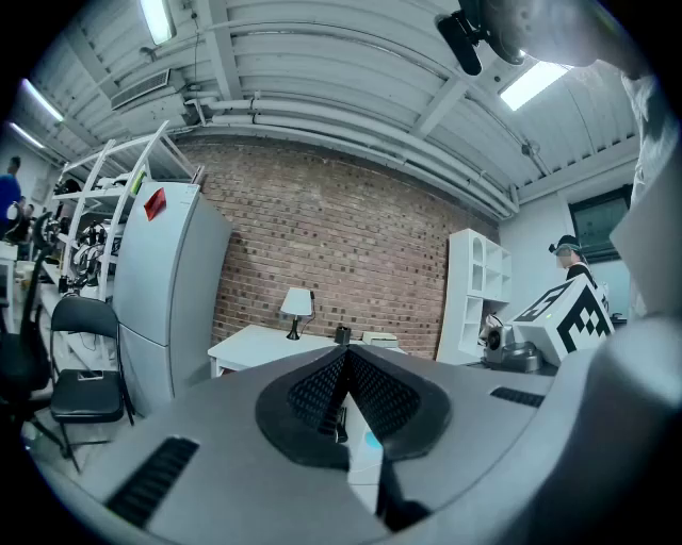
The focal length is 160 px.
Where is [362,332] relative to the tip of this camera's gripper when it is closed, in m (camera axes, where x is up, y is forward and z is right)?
(-0.505, 1.242, 0.170)

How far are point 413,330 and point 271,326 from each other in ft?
4.33

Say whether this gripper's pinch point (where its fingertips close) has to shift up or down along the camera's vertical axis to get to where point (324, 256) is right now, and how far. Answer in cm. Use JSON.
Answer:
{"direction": "up", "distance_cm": 16.4}

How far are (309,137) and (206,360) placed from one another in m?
2.18

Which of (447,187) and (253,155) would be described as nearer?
(253,155)

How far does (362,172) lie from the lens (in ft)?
4.95

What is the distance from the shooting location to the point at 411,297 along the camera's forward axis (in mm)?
1493

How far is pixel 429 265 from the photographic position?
157.9cm

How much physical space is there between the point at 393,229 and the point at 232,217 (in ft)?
4.84

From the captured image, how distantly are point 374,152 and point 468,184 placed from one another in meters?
1.19

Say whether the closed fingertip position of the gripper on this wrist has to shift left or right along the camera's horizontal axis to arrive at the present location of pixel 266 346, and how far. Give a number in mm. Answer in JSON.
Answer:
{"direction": "left", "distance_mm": 452}

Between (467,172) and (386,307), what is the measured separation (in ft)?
5.59

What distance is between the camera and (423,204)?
1645mm

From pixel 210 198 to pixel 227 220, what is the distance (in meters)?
0.47

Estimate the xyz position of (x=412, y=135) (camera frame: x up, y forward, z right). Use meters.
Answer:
(1.269, 1.199, 0.667)

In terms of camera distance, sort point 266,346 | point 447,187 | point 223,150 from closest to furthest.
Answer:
point 266,346, point 223,150, point 447,187

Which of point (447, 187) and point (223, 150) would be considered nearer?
point (223, 150)

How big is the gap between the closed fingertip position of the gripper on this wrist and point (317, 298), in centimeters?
121.9

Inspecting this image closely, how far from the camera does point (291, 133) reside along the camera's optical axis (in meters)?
1.23

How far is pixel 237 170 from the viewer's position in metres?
1.23

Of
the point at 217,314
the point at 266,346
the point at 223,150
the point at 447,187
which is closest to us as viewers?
the point at 266,346

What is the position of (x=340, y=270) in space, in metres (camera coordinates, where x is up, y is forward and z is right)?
(-0.015, 1.360, -0.017)

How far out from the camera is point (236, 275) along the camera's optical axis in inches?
45.84

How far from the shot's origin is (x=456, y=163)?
4.236 feet

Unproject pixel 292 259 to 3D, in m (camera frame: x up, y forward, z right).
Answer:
(0.081, 1.280, -0.407)

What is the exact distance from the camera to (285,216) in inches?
51.05

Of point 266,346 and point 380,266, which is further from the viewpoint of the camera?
point 380,266
